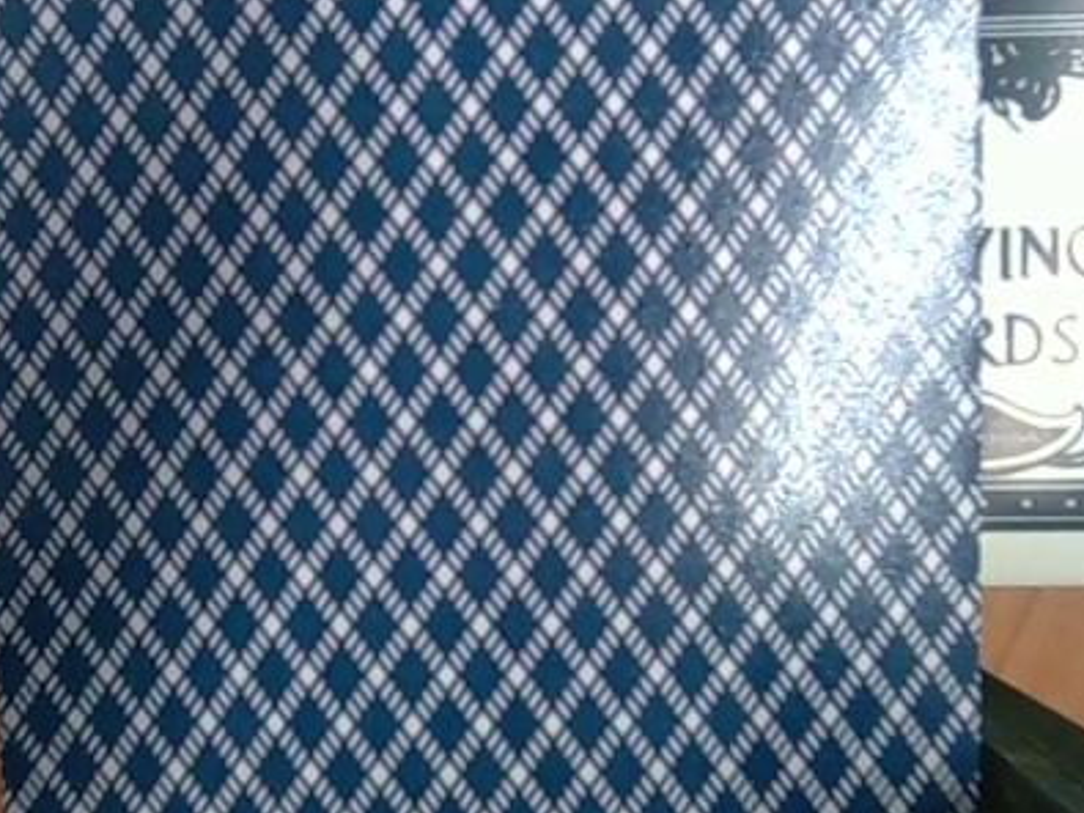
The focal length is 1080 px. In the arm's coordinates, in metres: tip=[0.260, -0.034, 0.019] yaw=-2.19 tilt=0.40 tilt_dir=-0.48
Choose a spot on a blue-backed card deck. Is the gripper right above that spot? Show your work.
Blue-backed card deck: at (465, 215)
Going straight down, the gripper lands at: (398, 689)
Gap right in the picture ≈ 0.006 m
Gap up in the picture ≈ 0.040 m
Picture right, in the arm's axes = (cos(yaw), sin(yaw)) = (cos(-2.19), sin(-2.19)) = (-0.580, -0.814)
Picture up, in the arm's axes = (-sin(yaw), cos(yaw)) = (0.814, -0.580)
Move = gap right × picture right + gap up × picture up = 0.006 × (-0.580, -0.814) + 0.040 × (0.814, -0.580) = (0.029, -0.028) m
Target = tip + move = (0.260, -0.034) + (0.029, -0.028) = (0.289, -0.062) m
Distance to move = √(0.029² + (-0.028)²) = 0.040 m
Lined up (within 0.02 m)? 0.040 ≥ 0.02, so no
